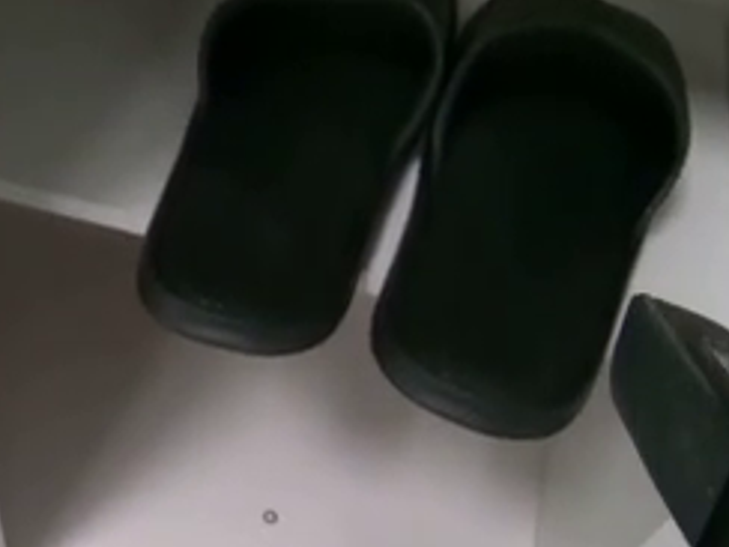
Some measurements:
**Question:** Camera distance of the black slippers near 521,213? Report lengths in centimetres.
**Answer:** 30.4cm.

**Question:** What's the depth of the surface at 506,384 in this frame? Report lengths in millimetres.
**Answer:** 278mm.

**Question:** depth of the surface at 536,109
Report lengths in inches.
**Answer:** 12.7in.

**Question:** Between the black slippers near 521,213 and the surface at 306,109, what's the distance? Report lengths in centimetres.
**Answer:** 7.2cm.

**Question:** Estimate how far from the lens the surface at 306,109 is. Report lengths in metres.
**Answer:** 0.310m.

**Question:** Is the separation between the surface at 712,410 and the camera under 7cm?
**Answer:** Nope.

